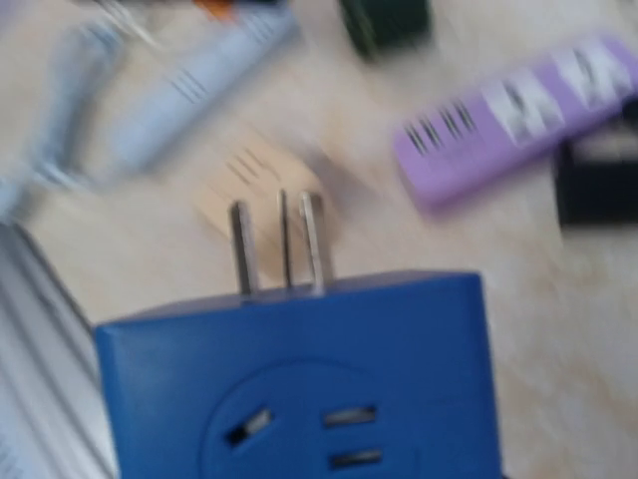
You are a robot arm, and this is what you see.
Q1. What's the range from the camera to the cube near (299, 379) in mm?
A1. Its depth is about 67 millimeters.

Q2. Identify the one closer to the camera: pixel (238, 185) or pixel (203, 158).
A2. I'd say pixel (238, 185).

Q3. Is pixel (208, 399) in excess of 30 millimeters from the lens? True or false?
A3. True

